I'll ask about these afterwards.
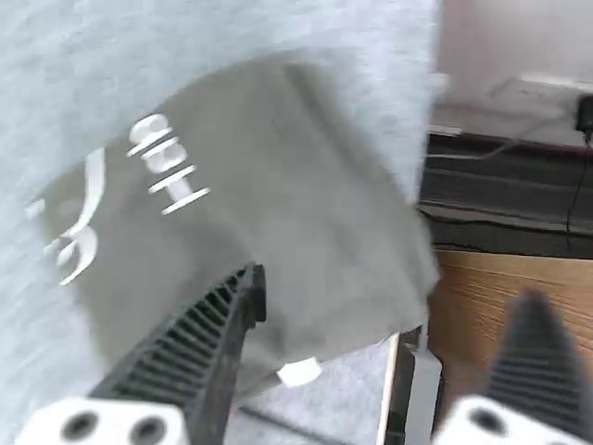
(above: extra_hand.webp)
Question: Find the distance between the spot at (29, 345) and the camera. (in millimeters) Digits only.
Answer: 251

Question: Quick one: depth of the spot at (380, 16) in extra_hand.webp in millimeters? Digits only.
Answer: 235

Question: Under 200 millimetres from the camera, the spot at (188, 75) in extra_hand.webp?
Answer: no

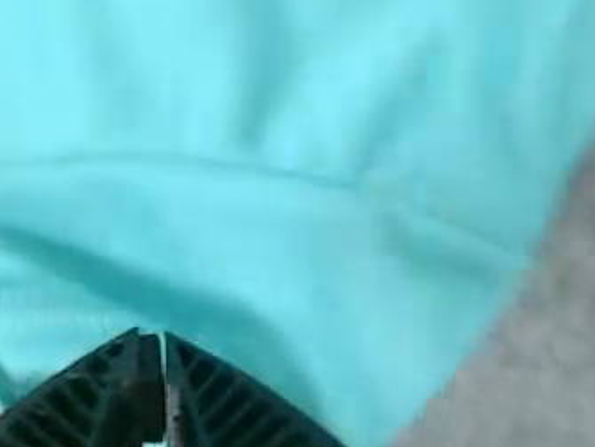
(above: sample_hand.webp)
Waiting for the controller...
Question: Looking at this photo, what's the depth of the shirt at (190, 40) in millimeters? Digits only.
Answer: 170

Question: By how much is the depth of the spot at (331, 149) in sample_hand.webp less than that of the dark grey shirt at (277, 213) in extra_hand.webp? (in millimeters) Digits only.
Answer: 40

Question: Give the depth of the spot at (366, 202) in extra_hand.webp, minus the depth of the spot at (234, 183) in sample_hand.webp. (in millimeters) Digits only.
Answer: 40

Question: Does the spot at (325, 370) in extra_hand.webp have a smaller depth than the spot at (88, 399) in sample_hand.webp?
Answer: no

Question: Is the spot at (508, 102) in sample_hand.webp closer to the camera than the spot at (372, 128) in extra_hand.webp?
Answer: yes

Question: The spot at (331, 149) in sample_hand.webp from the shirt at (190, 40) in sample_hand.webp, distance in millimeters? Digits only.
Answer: 39

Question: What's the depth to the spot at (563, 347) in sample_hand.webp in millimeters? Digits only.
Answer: 205

